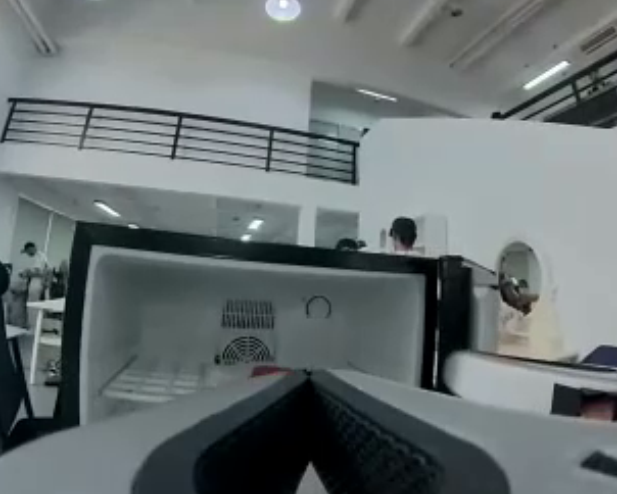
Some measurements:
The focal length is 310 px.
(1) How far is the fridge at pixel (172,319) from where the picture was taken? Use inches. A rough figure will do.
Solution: 18 in.
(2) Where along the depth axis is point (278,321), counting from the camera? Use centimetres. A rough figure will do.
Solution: 52 cm.
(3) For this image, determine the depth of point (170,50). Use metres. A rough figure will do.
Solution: 4.26 m.
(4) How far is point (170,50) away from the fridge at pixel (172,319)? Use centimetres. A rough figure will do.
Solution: 545 cm.
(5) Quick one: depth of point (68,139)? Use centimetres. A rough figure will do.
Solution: 375 cm.
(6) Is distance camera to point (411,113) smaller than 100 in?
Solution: No.
